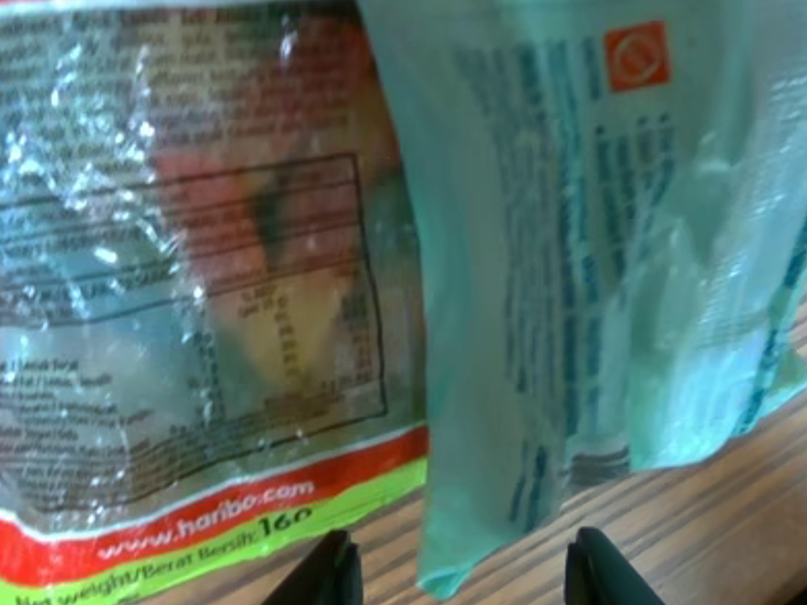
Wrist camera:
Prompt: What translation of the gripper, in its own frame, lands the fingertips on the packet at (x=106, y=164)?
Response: Left: 1.6 in, up: 2.2 in, forward: 0.3 in.

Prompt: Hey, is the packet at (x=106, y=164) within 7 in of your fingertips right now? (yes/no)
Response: Yes.

